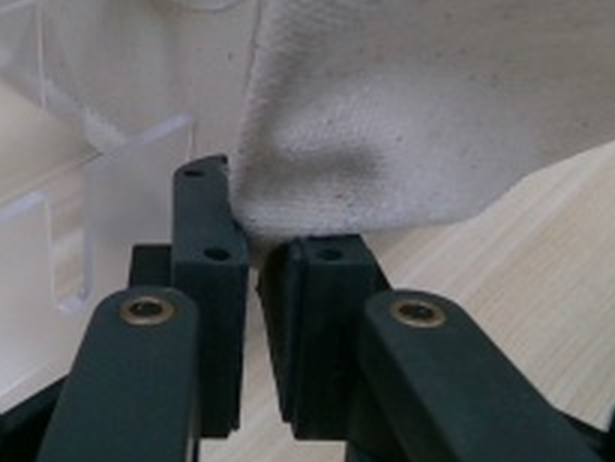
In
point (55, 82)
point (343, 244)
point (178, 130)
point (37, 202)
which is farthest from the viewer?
point (55, 82)

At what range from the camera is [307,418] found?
91mm

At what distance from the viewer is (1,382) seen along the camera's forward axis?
14.8cm

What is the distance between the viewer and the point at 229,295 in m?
0.084

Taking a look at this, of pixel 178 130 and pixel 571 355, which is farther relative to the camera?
pixel 571 355

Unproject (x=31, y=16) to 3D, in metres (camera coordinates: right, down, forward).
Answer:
(-0.075, -0.059, 0.167)

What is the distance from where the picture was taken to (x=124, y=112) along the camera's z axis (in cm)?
17.2

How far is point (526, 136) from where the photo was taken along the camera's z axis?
0.097m

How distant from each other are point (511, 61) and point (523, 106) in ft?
0.034

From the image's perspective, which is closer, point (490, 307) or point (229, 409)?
point (229, 409)

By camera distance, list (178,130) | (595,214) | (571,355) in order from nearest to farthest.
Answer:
1. (178,130)
2. (571,355)
3. (595,214)

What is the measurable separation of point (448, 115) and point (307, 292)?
0.030 metres

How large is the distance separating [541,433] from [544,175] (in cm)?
21.8

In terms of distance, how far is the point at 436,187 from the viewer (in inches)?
3.97

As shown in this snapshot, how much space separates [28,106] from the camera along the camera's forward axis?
188 millimetres

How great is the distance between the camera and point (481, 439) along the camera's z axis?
0.196ft

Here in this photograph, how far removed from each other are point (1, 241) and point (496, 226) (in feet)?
0.569

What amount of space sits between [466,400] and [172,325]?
0.102 ft

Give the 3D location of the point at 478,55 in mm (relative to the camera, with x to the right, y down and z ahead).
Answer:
(20, -21, 81)

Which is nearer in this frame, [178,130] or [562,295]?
[178,130]

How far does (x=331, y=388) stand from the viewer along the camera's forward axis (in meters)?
0.090

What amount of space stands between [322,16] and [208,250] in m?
0.034

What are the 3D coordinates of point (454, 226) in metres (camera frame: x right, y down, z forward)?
(0.050, -0.002, 0.237)
